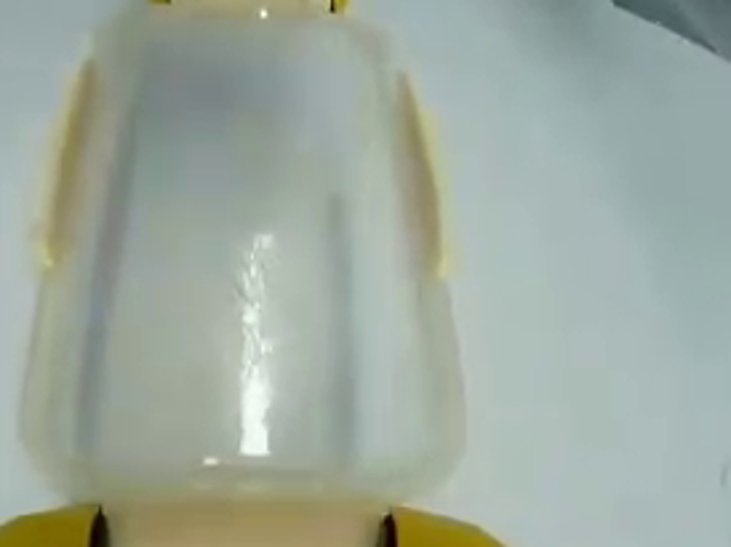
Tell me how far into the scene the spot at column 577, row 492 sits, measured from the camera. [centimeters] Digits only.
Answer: 24.5
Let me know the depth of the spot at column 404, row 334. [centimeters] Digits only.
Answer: 23.4
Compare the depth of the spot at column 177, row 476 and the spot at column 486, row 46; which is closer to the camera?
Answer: spot at column 177, row 476
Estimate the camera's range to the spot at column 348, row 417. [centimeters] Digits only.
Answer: 19.2
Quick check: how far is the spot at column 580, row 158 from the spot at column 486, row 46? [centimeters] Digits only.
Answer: 10.5
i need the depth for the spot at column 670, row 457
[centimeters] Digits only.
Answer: 27.0
